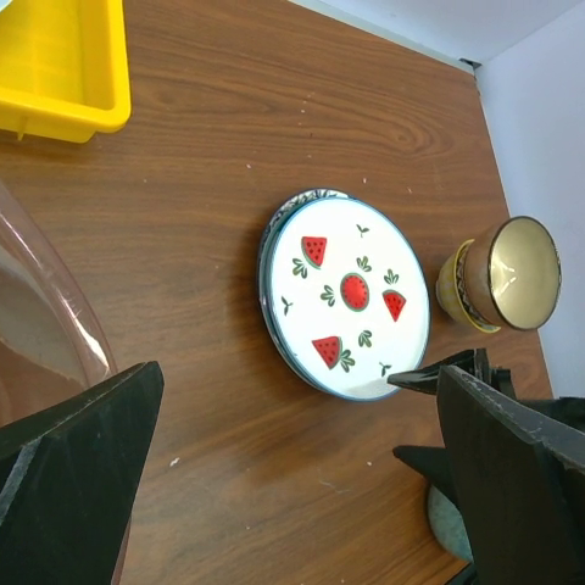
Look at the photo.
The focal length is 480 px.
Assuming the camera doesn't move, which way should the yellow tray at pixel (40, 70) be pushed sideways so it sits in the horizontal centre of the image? Right.
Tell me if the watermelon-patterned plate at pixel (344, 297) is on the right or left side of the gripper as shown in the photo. Right.
